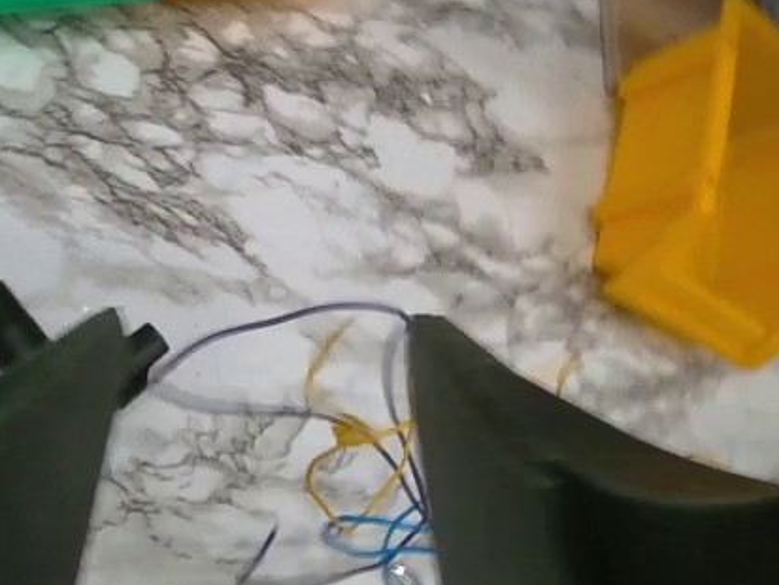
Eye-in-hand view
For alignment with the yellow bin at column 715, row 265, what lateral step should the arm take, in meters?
right: 0.272m
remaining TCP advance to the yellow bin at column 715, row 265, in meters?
approximately 0.209m
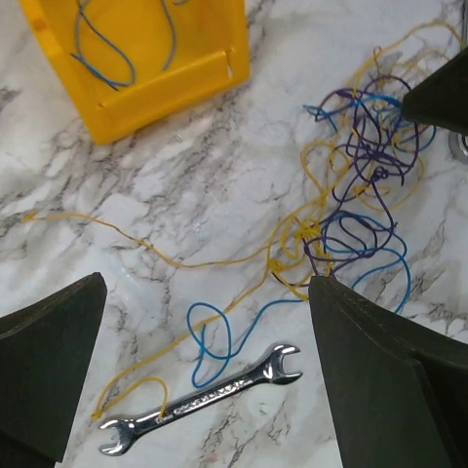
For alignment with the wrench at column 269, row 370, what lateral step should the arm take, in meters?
right: 0.038m
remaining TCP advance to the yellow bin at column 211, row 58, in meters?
approximately 0.172m
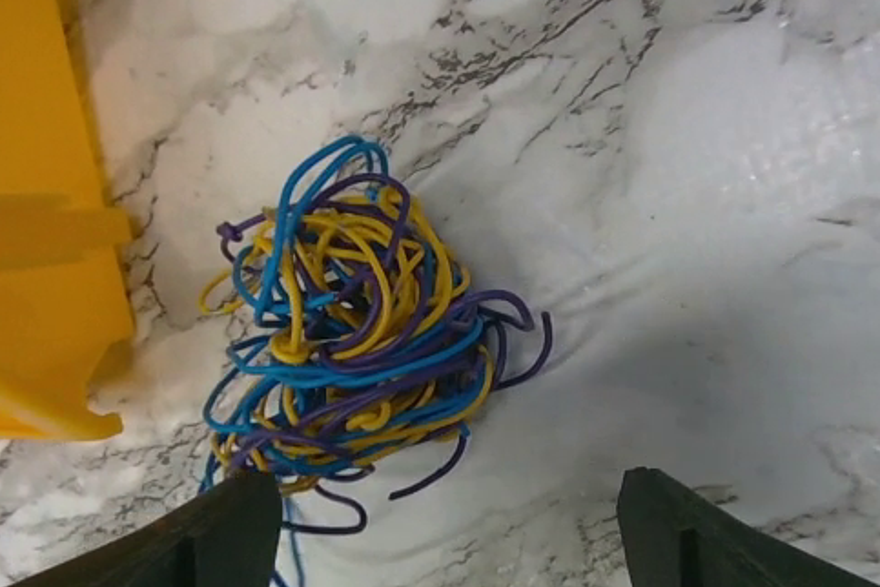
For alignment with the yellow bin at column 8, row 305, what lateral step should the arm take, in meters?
left: 0.103m
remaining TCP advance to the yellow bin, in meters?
approximately 0.042m
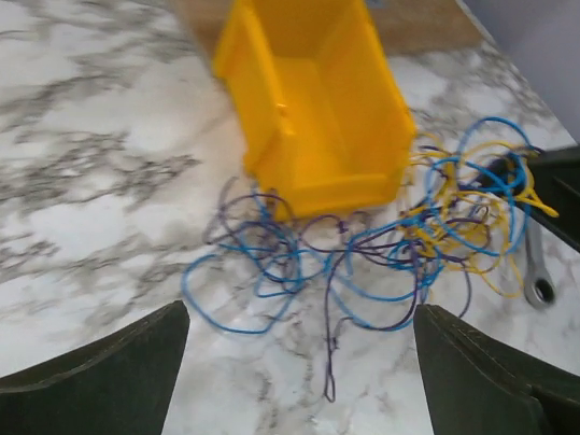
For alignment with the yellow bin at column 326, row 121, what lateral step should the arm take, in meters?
right: 0.011m
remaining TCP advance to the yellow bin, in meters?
approximately 0.278m
